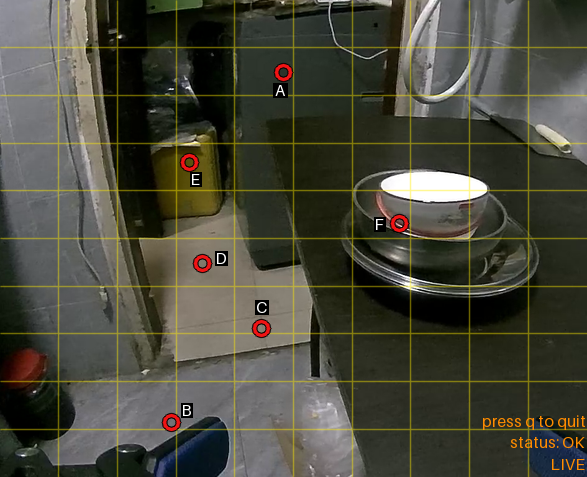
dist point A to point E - 0.68 m
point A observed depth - 1.31 m
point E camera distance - 1.85 m
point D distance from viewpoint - 1.73 m
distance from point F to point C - 1.12 m
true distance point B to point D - 0.71 m
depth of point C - 1.41 m
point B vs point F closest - point F
